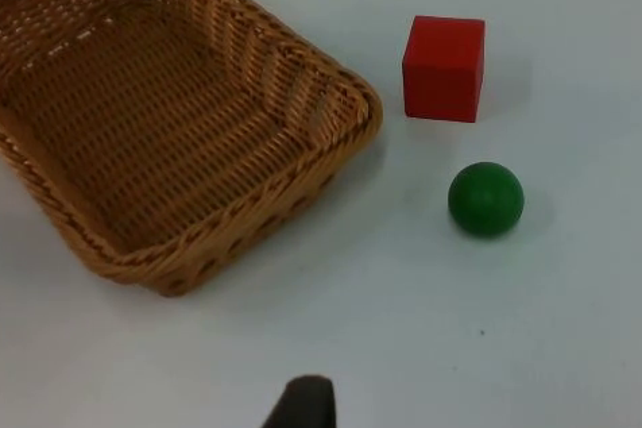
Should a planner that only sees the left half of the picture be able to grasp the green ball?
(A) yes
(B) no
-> B
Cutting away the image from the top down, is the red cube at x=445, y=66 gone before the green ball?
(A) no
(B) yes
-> B
